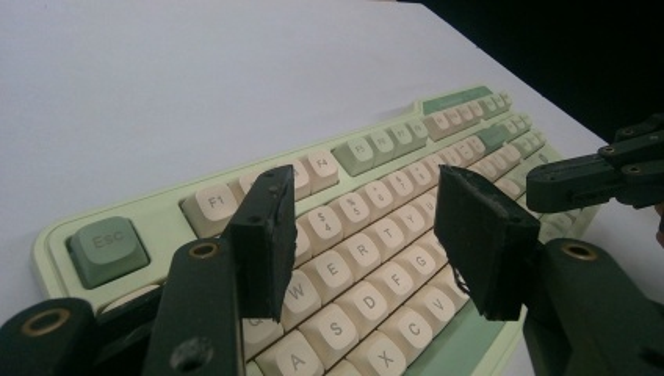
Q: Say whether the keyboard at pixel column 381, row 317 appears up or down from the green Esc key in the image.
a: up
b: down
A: b
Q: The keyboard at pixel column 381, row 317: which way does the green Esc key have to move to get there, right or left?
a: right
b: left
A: a
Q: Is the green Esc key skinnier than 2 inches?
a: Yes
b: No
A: a
